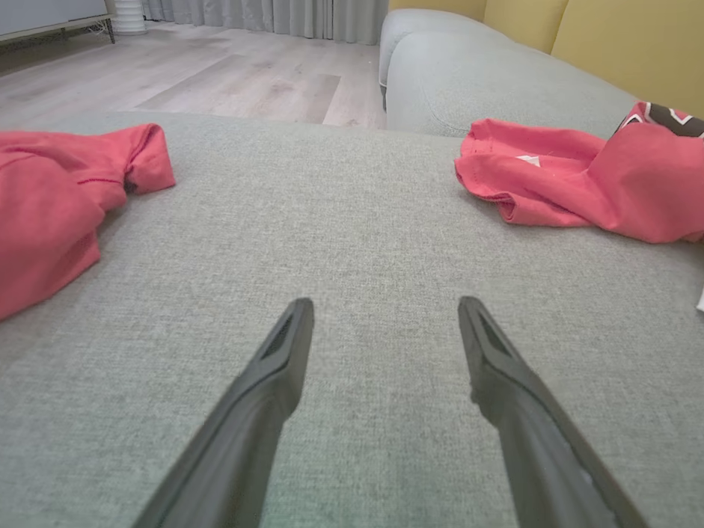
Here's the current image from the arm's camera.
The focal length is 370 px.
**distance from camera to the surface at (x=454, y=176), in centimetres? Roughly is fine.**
I'd say 27 cm.

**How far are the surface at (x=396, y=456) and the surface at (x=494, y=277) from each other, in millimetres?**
Straight line: 105 mm.

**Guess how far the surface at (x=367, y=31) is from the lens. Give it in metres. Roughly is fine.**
I'd estimate 3.22 m.

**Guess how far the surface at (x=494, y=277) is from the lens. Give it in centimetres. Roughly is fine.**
Its depth is about 18 cm.

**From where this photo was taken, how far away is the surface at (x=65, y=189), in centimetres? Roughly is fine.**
Maybe 17 cm.

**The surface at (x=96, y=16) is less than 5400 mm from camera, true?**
Yes.

